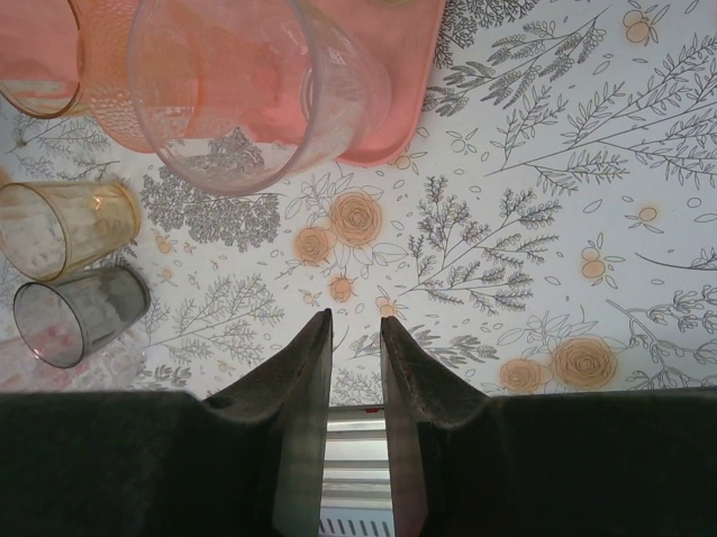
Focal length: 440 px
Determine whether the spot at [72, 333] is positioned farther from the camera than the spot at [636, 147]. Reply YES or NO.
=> YES.
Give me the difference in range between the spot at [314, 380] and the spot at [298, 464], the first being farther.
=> 0.023 m.
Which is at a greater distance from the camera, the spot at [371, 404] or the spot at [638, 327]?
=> The spot at [371, 404].
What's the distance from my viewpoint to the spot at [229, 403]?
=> 0.074 m.
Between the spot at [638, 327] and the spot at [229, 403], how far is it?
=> 0.279 m.
